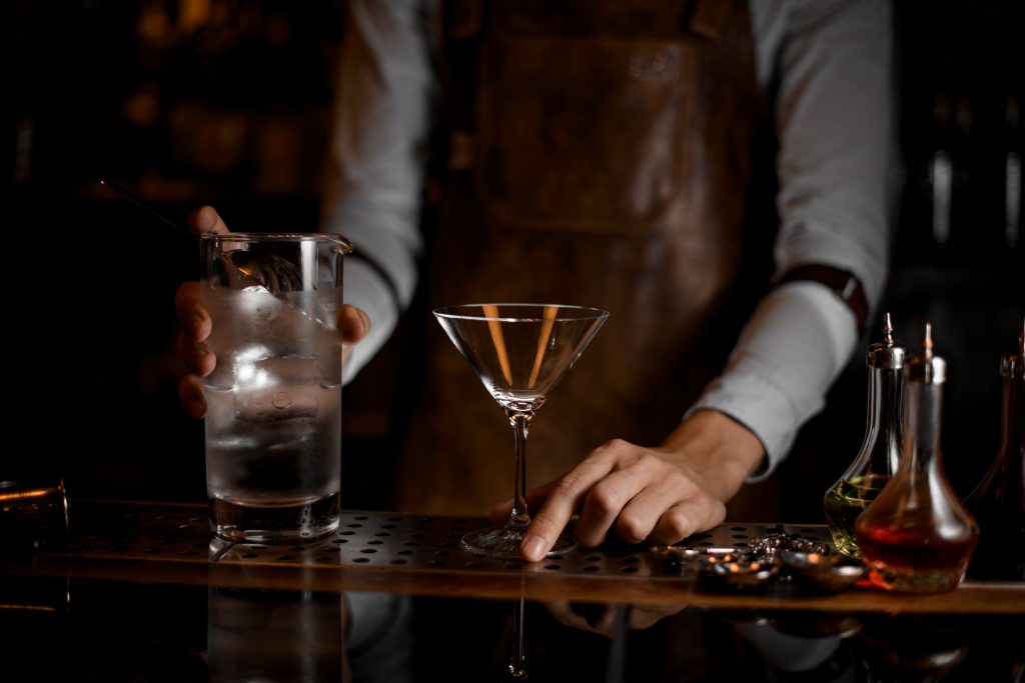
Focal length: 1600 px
depth of the martini glass at (520, 385) (mm):
1124
the perforated metal drip tray at (376, 544) distance from viewpoint (mm):
1106
nearest pick (pixel (776, 333), the green liquid bottle at (871, 446)):
green liquid bottle at (871, 446)
the metal pourer cap at (927, 363) ↔ the martini glass at (520, 385) distance (mm):
292
sensor-to-metal pourer cap at (927, 363) distance (mm):
967
farthest of pixel (786, 396) and the glass bottle with metal stopper at (917, 499):
pixel (786, 396)
pixel (279, 408) camera depth (mm):
1062
the perforated metal drip tray at (376, 544) distance from the green liquid bottle at (871, 446) (mm):
346
